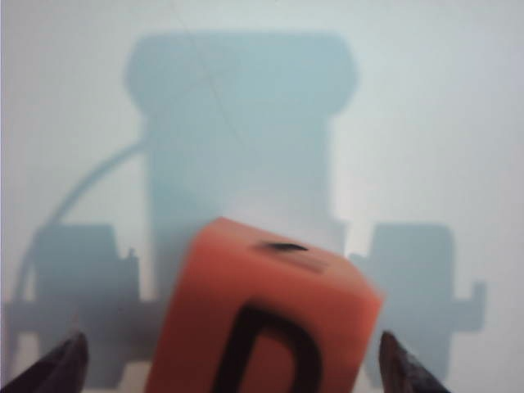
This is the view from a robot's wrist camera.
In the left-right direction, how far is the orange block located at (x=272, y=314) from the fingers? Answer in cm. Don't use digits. Right: one centimetre.
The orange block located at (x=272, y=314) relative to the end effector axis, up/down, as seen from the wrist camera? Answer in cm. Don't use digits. Up: one centimetre.
